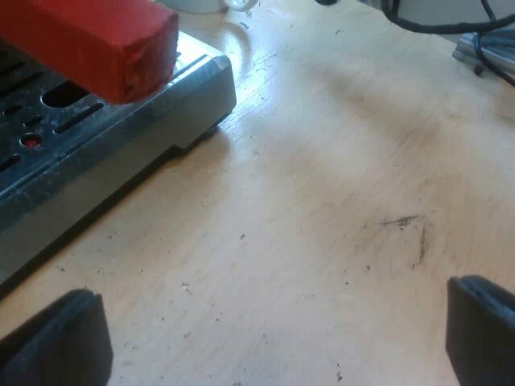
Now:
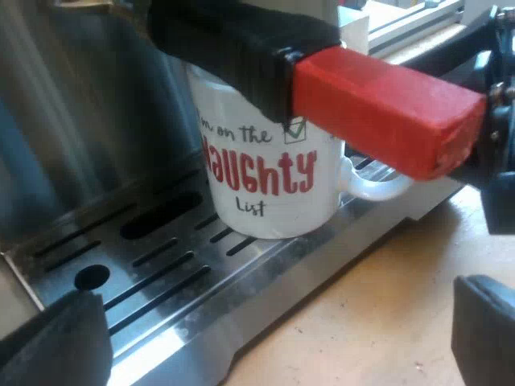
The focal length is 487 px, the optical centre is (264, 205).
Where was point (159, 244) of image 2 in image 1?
out of view
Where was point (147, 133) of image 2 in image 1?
out of view
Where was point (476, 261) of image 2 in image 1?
[241, 184]
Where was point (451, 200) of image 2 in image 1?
[219, 127]
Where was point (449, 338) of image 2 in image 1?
[214, 257]
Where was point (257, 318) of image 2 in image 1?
[5, 261]
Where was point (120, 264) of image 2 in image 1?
out of view
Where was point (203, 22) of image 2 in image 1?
out of view
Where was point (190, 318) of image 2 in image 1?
out of view
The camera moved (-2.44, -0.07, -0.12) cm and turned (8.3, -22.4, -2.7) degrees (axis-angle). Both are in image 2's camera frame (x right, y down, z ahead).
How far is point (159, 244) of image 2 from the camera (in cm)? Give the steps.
Same point in image 1: out of view, so can't triangulate
Depth by eye ≈ 28.0 cm
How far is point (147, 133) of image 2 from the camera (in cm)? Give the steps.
Same point in image 1: out of view, so can't triangulate
Depth by eye ≈ 31.5 cm
